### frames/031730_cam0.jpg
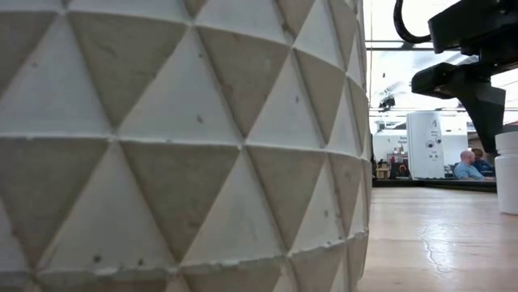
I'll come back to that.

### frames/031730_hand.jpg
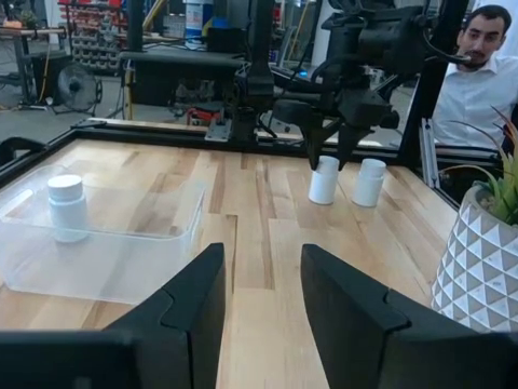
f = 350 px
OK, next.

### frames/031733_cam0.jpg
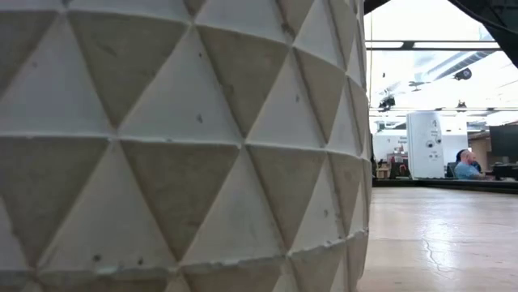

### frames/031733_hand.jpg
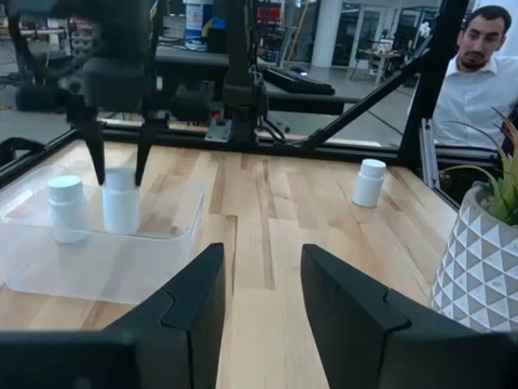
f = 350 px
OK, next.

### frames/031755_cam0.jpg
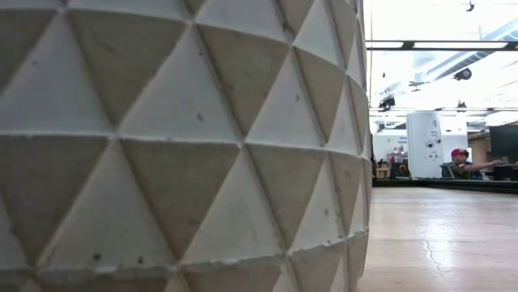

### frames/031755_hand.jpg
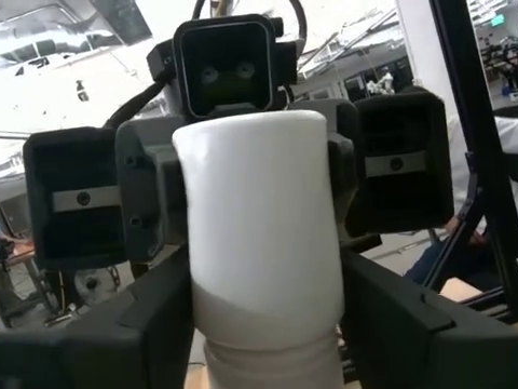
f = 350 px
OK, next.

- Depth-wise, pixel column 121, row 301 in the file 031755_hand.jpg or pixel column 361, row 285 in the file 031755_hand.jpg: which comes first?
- Pixel column 121, row 301 in the file 031755_hand.jpg.
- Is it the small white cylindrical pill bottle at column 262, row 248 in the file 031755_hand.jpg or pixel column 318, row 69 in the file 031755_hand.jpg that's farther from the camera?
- Pixel column 318, row 69 in the file 031755_hand.jpg.
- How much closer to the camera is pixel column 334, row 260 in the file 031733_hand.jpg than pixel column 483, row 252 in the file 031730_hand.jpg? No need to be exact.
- 209 millimetres.
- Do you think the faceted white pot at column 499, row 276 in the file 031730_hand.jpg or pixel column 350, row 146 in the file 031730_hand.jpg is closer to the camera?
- The faceted white pot at column 499, row 276 in the file 031730_hand.jpg.
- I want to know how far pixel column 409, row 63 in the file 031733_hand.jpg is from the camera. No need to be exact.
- 690 millimetres.
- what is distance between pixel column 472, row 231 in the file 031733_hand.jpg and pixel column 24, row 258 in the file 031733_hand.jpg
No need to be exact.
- 403 millimetres.
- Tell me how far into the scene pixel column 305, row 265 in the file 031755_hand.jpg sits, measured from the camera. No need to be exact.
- 81 millimetres.
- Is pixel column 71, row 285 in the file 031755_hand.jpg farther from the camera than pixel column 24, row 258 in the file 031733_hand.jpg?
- Yes.
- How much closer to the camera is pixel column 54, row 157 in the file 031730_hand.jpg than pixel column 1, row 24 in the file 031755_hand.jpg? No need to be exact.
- 2123 millimetres.
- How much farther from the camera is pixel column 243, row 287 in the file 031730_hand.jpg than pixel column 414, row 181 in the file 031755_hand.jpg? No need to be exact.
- 189 millimetres.
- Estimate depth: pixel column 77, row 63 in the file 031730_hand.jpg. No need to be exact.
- 2873 millimetres.
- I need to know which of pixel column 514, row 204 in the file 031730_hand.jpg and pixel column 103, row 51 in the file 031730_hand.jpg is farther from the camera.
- Pixel column 103, row 51 in the file 031730_hand.jpg.
